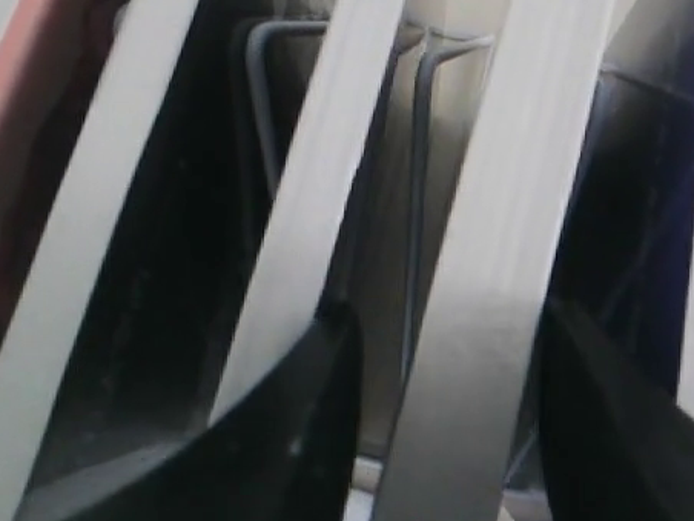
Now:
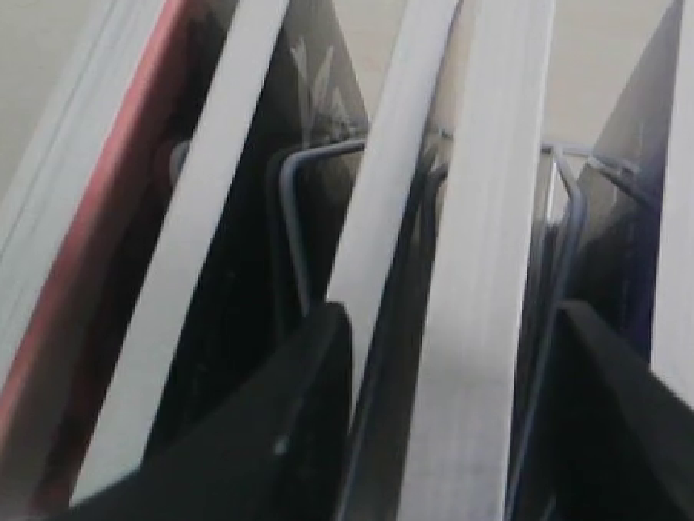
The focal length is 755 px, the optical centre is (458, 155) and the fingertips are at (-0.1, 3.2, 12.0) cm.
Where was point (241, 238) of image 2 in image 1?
[195, 120]
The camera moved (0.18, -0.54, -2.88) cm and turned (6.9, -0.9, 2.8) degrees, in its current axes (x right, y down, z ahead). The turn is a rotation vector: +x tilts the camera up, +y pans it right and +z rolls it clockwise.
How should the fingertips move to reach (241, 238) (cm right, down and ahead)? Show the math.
Same point in image 1: (195, 120)
Lens distortion: small
Corrected for the turn = (195, 120) rotated by (-6.9, 0.9, -2.8) degrees = (208, 224)
Parallax in x = 208 - 241 = -33 px
Pixels from centre = 208 - 458 = -250 px
Depth = (focal length · move right - pixels from centre · move ahead) / parallax = (755 · 0.18 - (-250) · (-2.88)) / (-33) = (135.9 - 720) / (-33) = -584.1 / (-33) = 17.7 cm
Right of the camera = (x - centre x) · depth / focal length = (241 - 458) · 17.7 / 755 = -5.1 cm
Down from the camera = (y - centre y) · depth / focal length = (238 - 155) · 17.7 / 755 = 1.9 cm
From the fingertips = (right, down, depth) - fingertips = (-5.1, 1.9, 17.7) - (-0.1, 3.2, 12.0) = (-5.0, -1.3, 5.7) cm
If I closed now, would that point be between the fingertips? no
